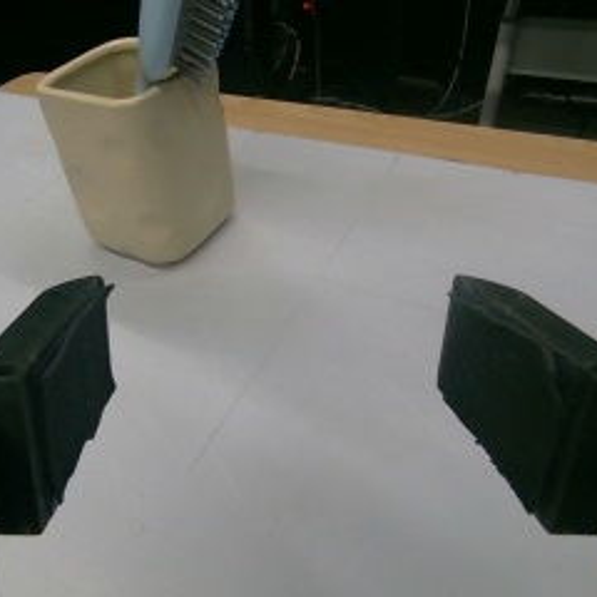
**Question:** Suppose a camera move to centre the hairbrush is too small. Which side of centre will the hairbrush still be on, right or left?
**Answer:** Left

**Question:** Does the cup come before or after the image centre in a right-to-left scan?
**Answer:** After

**Question:** Would you need to subtract from the hairbrush's x-coordinate to reach the centre's x?
**Answer:** No

**Question:** To drag a selection box from the center of the cup to the center of the hairbrush in top-origin pixel coordinates, would the y displacement be positive or negative?
**Answer:** Negative

**Question:** When a scanner sweeps this picture from top to bottom, does it reach the cup earlier than the hairbrush?
**Answer:** No

**Question:** If the camera were level and pointing due north, would the cup be toward the east or west?
**Answer:** West

